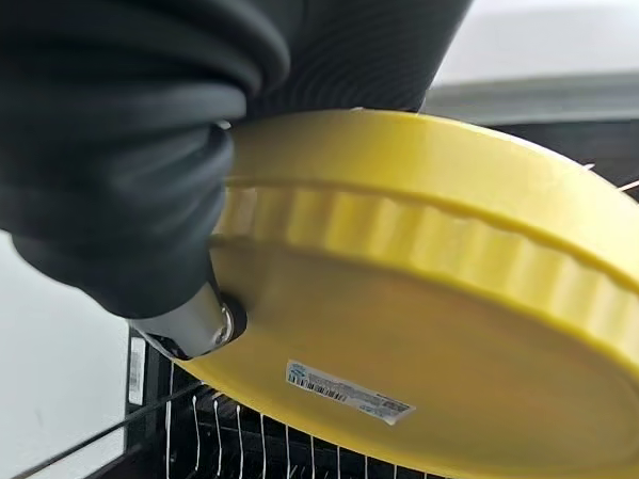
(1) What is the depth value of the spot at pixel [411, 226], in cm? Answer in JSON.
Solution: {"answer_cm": 6.6}
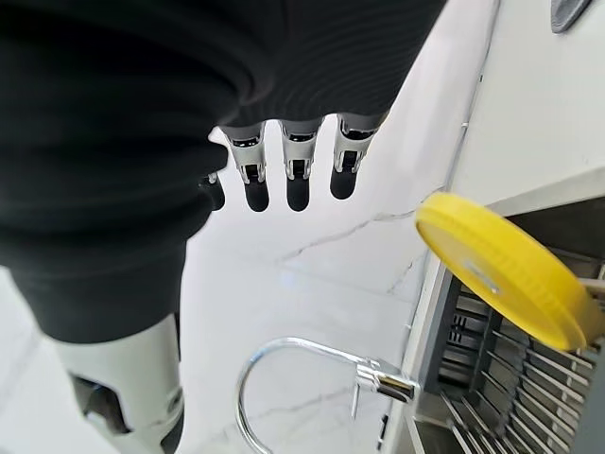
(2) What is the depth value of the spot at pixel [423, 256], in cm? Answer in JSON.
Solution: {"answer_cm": 59.9}
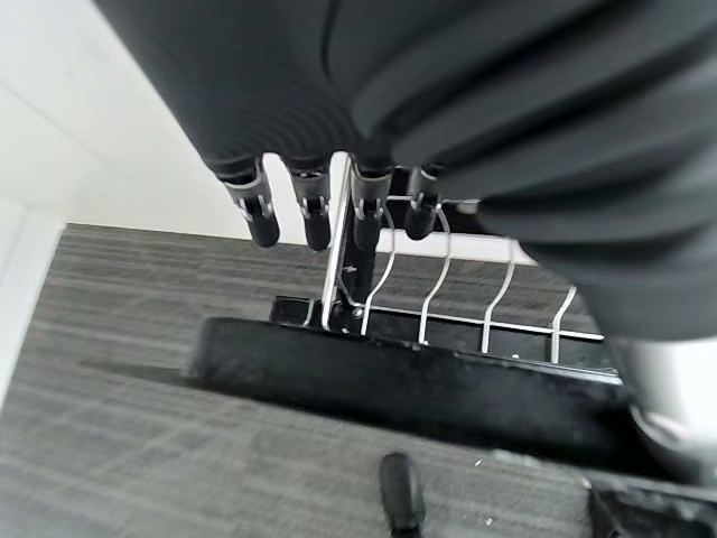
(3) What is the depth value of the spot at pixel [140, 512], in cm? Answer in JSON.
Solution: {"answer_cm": 65.6}
